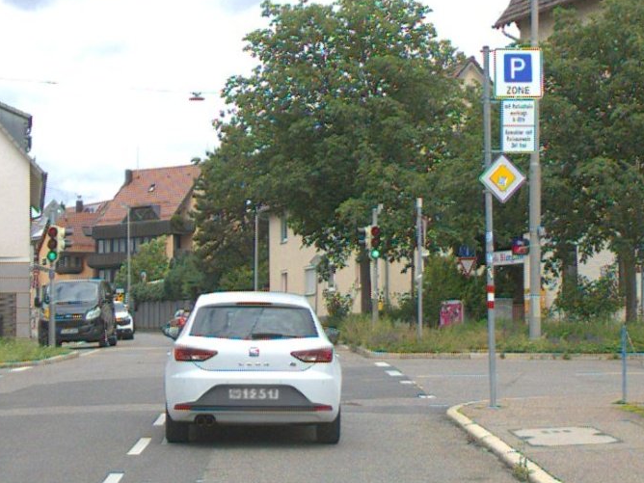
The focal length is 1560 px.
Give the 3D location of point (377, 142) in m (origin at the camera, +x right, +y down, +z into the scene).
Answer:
(1.74, -3.00, 49.44)

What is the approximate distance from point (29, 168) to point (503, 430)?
150 feet

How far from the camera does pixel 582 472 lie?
12.4 m

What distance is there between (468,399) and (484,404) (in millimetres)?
1654

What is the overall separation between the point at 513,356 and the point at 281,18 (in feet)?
57.4

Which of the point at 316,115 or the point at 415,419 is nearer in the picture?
the point at 415,419

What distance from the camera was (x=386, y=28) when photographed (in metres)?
46.7

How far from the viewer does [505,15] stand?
5761 centimetres

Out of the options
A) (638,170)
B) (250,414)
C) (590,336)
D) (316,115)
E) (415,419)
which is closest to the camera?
(250,414)

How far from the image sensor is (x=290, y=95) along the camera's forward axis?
47207 millimetres

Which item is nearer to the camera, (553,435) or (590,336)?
(553,435)

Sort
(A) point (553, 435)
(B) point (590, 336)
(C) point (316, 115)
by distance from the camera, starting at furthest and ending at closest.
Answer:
(C) point (316, 115), (B) point (590, 336), (A) point (553, 435)

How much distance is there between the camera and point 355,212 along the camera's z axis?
1719 inches

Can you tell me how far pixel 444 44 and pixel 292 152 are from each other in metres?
6.31

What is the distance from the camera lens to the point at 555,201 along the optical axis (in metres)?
37.1

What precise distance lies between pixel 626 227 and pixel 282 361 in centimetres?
2323

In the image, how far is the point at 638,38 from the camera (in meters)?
37.0

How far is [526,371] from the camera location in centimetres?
2795

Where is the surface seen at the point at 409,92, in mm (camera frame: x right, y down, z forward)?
(2796, -4555, 50131)

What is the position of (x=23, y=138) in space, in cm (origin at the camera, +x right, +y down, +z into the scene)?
(-1211, -399, 6310)

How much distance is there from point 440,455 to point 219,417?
2.08m

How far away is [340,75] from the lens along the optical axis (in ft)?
153

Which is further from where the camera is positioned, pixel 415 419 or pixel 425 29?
pixel 425 29
